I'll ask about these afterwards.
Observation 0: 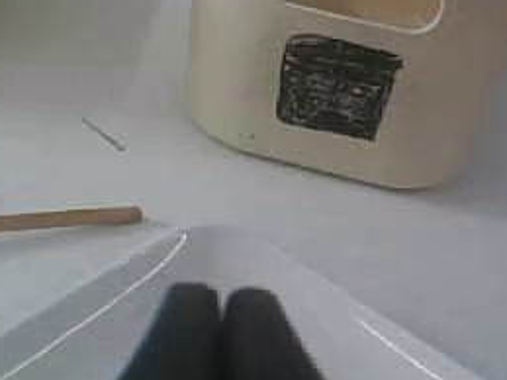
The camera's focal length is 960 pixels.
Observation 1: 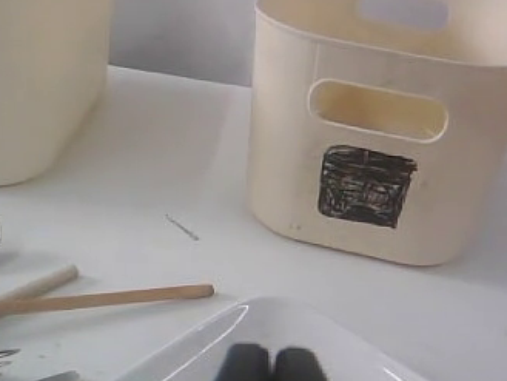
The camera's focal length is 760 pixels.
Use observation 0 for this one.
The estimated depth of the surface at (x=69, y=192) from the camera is 17.9 inches.
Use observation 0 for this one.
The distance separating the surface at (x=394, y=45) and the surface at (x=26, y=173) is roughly 7.2 inches.
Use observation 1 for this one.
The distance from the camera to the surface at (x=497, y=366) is 16.2 inches.
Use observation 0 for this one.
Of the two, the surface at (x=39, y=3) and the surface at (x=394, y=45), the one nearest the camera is the surface at (x=394, y=45).
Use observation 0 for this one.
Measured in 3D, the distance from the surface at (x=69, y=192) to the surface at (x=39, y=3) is 8.2 inches.
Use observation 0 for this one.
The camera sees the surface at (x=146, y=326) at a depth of 15.3 inches.
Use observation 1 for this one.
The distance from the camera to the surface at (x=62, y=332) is 15.9 inches.
